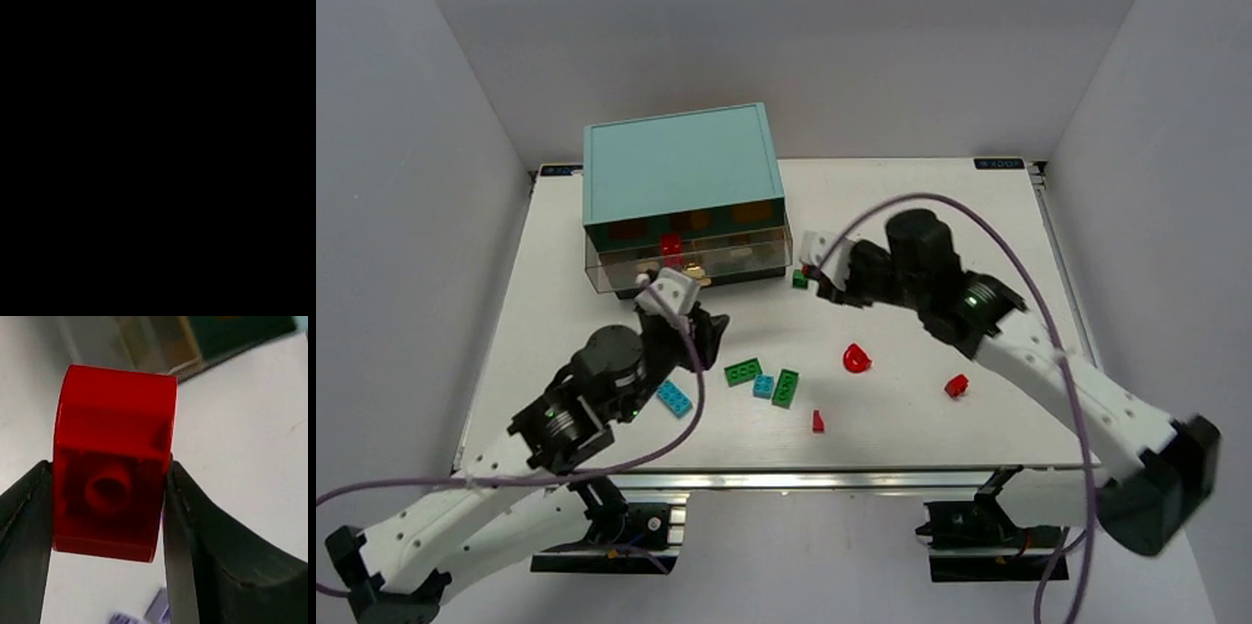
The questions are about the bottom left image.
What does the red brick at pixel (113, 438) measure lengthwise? 2.1 in or so.
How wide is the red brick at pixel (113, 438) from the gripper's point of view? I'd put it at 1.2 in.
